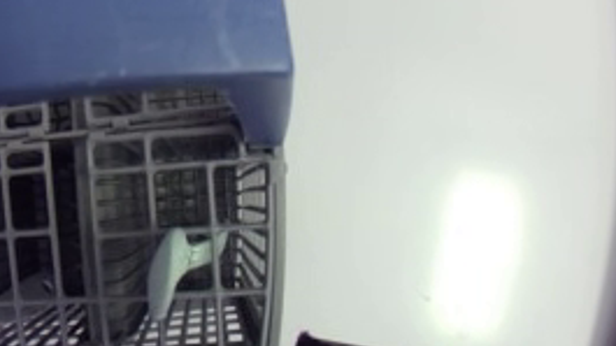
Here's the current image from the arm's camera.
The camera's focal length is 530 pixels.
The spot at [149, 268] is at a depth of 5.8 in.
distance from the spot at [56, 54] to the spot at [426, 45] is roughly 10.4 in
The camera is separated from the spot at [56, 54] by 2.3 in.
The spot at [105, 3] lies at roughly 2.4 in from the camera.
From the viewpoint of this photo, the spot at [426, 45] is 11.6 in away.
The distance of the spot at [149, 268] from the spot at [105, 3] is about 4.0 in.
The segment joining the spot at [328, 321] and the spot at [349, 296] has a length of 0.7 in.
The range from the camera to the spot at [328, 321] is 10.9 in.
